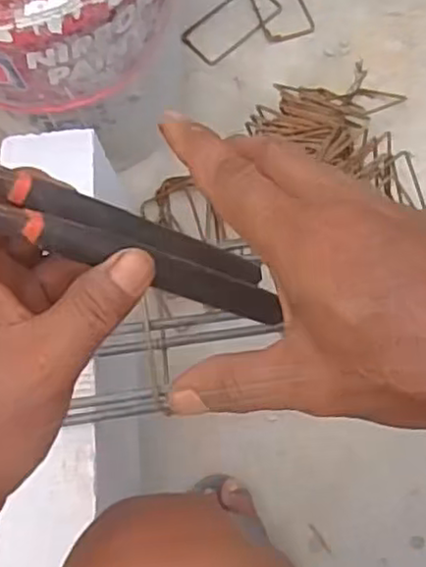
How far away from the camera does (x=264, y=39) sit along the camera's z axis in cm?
104.4

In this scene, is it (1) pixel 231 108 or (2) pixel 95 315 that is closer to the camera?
(2) pixel 95 315

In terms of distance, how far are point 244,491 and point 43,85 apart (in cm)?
51.4

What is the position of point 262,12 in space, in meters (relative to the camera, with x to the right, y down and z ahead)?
(0.080, -0.433, 1.060)

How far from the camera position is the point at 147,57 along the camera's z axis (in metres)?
0.79

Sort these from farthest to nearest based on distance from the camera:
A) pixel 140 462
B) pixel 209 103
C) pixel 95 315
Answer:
pixel 209 103, pixel 140 462, pixel 95 315

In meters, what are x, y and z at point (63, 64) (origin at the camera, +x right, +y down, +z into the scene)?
(-0.156, -0.229, 0.706)

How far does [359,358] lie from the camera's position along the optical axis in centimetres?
21.1

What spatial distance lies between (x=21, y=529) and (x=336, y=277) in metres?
0.51

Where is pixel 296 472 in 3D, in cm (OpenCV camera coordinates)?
(10.3, 23.0, 81.4)

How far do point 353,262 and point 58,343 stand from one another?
0.11m

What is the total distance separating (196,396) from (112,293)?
0.164ft

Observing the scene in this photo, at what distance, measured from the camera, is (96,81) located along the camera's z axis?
76.0 centimetres

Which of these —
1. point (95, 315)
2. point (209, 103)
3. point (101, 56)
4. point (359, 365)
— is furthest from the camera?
point (209, 103)

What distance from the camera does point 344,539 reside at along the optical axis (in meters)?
0.78

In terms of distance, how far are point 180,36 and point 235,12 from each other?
0.11 m

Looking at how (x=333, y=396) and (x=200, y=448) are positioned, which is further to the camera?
(x=200, y=448)

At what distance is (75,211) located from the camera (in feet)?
0.92

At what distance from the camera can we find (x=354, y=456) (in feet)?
2.61

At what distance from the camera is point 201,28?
1.04 meters

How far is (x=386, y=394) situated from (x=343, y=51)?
92.3 cm

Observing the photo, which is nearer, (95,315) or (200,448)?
(95,315)

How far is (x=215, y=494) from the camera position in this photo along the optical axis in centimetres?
78.4
